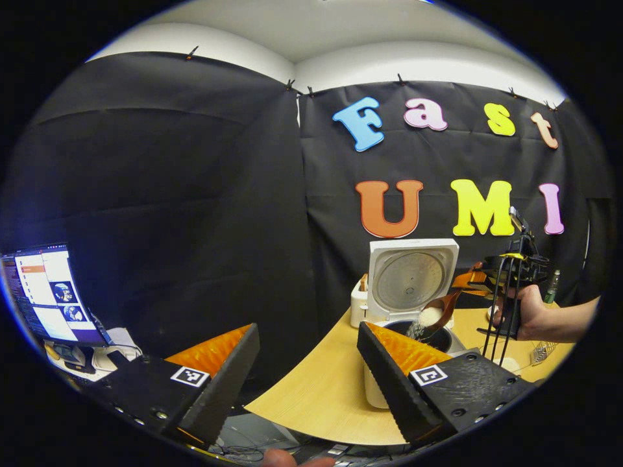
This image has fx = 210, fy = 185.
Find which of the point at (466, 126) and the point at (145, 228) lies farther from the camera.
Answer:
Probably the point at (466, 126).
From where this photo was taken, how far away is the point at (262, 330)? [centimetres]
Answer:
I'd estimate 77.4 cm.
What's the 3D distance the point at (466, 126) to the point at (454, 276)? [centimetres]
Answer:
They're about 81.8 cm apart.
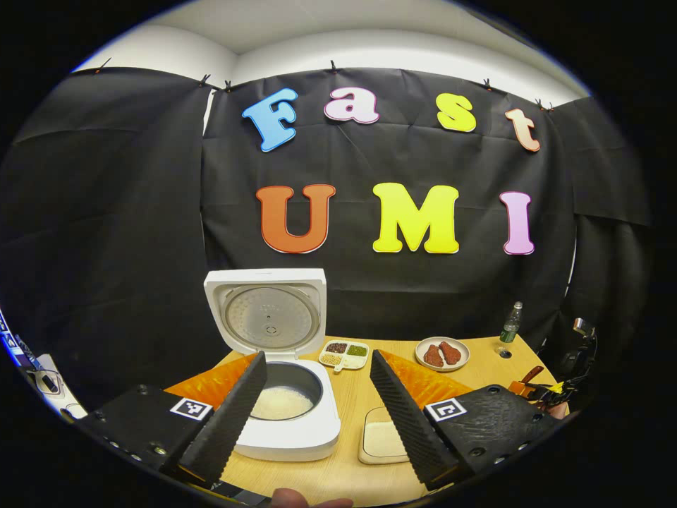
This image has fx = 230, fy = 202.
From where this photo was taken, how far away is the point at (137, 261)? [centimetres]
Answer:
I'd estimate 54.0 cm.
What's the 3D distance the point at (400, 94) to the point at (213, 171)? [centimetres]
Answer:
They're about 87.5 cm apart.
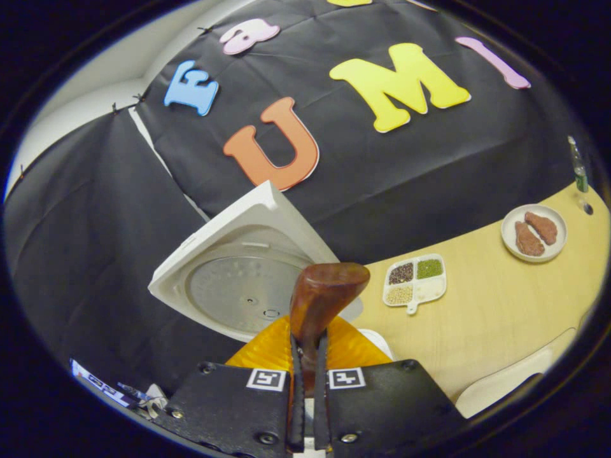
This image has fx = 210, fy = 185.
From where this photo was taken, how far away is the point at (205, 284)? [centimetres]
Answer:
I'd estimate 18.9 cm.
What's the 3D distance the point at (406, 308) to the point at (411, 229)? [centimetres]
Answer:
They're about 28.9 cm apart.
